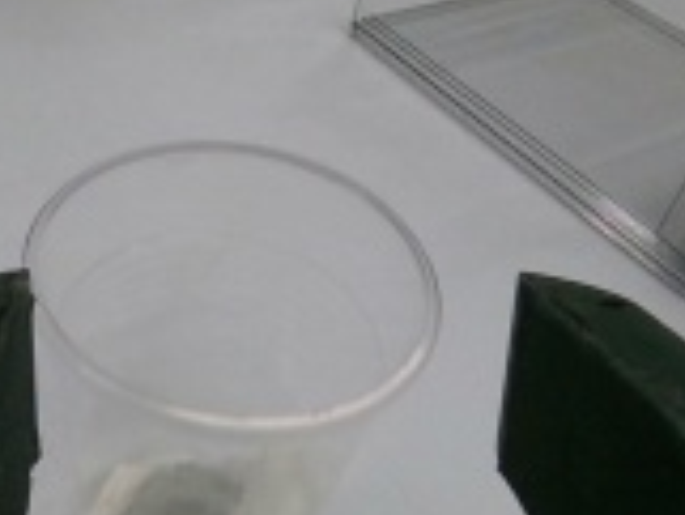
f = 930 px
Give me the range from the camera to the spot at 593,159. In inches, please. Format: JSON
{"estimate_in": 13.4}

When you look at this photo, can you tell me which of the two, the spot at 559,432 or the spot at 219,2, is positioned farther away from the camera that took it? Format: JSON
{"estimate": "spot at 219,2"}

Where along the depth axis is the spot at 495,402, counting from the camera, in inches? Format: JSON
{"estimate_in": 10.9}

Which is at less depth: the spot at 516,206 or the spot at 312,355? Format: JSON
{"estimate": "spot at 312,355"}

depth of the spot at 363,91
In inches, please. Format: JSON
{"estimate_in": 15.2}

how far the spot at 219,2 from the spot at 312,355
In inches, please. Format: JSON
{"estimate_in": 10.8}

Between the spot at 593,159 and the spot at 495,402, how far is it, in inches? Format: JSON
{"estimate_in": 4.2}

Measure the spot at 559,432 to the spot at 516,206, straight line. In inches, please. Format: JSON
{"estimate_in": 10.2}

